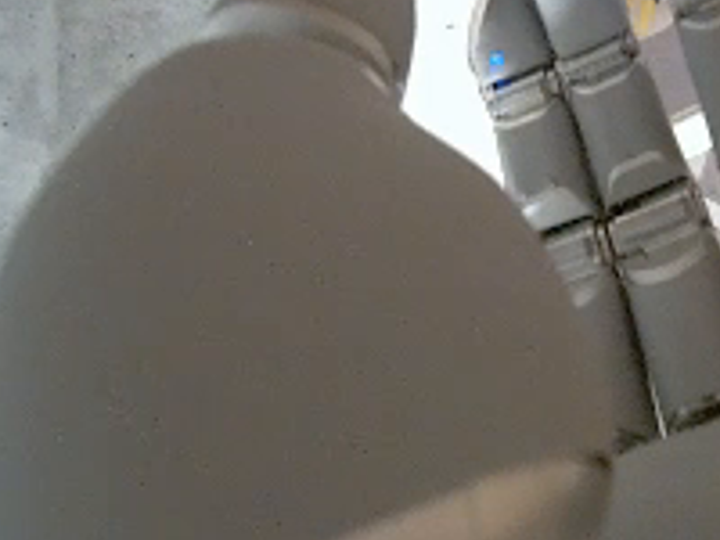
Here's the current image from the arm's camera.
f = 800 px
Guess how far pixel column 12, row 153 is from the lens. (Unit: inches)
About 41.0 in
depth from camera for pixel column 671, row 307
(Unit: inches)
About 4.2 in
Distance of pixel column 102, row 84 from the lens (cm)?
About 105.0 cm
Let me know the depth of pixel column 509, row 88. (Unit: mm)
About 134 mm
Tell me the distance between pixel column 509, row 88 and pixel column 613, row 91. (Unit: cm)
About 1.9 cm
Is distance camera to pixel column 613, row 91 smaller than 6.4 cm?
No
